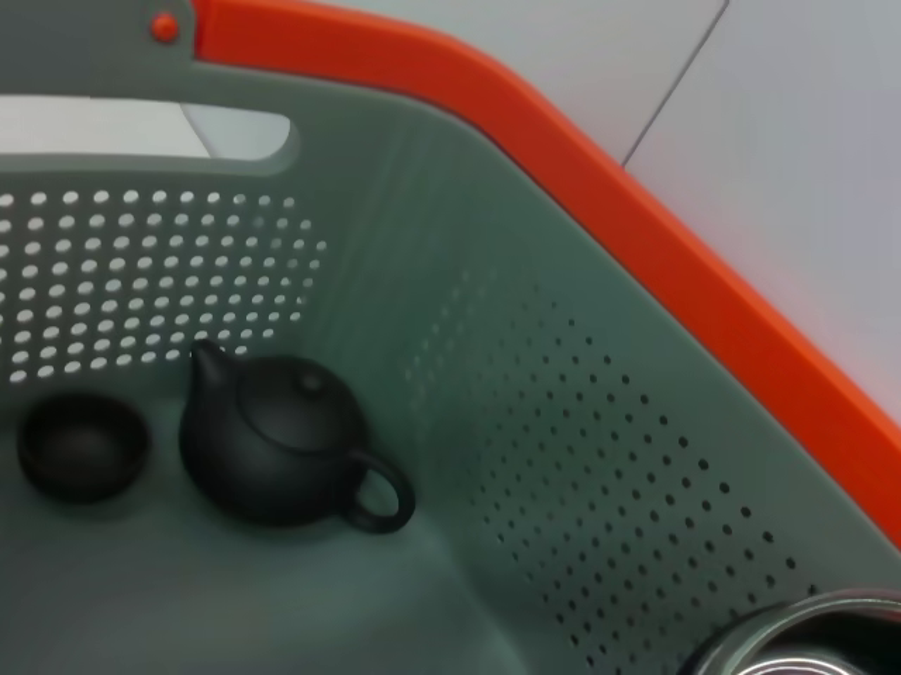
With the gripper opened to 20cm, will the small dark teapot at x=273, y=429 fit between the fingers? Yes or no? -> Yes.
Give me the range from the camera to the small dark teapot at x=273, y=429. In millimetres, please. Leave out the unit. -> 349
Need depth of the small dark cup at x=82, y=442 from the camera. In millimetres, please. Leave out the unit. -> 336
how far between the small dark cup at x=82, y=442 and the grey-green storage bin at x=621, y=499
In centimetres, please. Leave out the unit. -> 21.0
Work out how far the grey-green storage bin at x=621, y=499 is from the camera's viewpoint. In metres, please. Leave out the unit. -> 0.322
